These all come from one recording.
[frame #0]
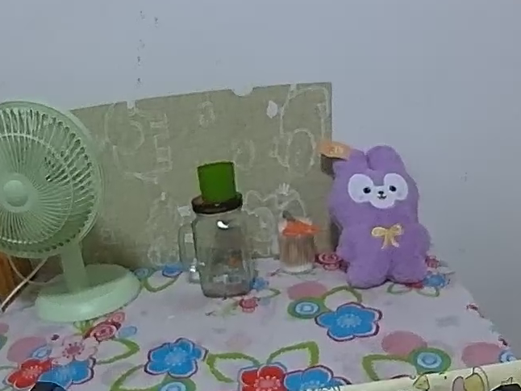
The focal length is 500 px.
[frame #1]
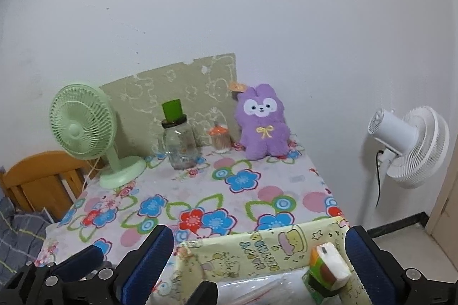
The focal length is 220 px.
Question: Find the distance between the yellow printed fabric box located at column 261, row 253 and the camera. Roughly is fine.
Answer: It's roughly 247 millimeters from the lens.

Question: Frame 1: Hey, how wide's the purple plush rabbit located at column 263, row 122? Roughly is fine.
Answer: 127 millimeters

